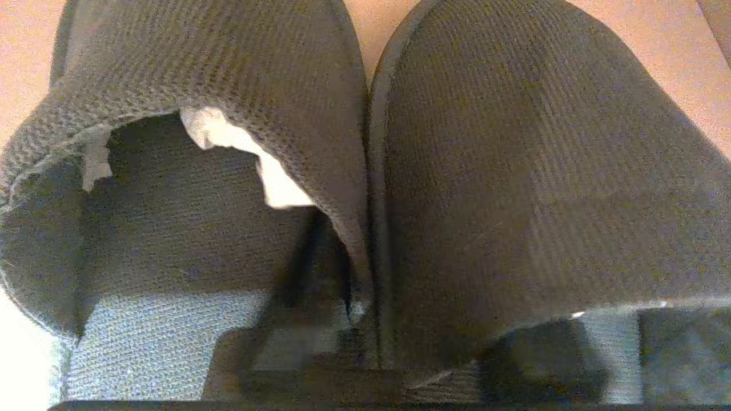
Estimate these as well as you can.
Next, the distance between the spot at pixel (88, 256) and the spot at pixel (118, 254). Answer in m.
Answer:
The distance of the spot at pixel (88, 256) from the spot at pixel (118, 254) is about 0.009 m.
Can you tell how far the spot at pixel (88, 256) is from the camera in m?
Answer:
From where the picture was taken, the spot at pixel (88, 256) is about 0.104 m away.
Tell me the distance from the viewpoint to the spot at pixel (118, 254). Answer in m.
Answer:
In camera coordinates, the spot at pixel (118, 254) has a depth of 0.104 m.
